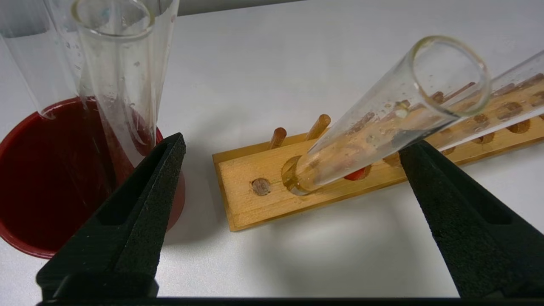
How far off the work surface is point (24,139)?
About 8.7 cm.

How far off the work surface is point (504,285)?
About 16.4 cm.

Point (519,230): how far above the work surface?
About 16.3 cm.

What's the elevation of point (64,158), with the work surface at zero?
About 6.5 cm.

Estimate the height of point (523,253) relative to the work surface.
About 16.6 cm.

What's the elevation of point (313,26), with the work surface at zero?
About 0.0 cm.

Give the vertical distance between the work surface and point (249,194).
About 8.9 cm.

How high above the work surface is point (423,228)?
About 0.0 cm.

